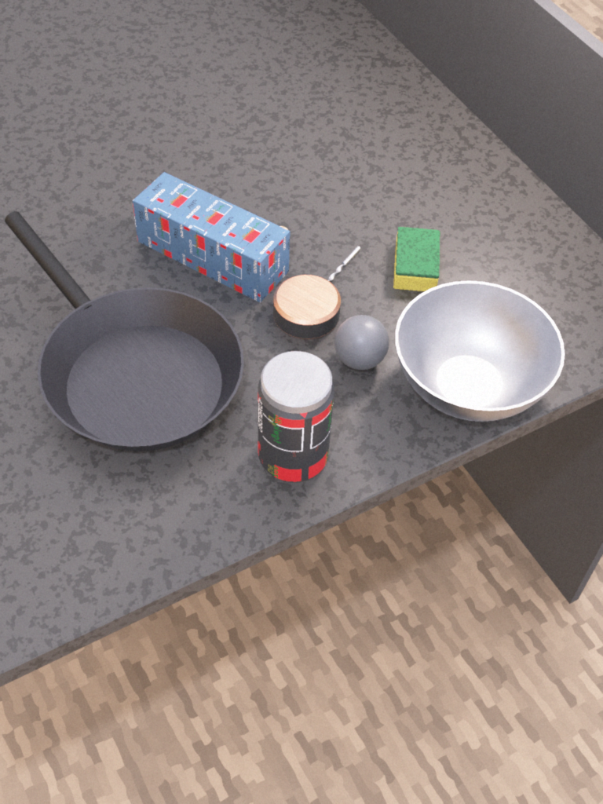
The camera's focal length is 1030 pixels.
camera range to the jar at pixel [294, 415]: 107 cm
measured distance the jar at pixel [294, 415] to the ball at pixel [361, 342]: 19 cm
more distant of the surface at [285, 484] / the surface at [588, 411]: The surface at [588, 411]
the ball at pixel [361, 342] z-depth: 122 cm
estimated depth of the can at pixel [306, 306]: 129 cm
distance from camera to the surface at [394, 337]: 131 cm
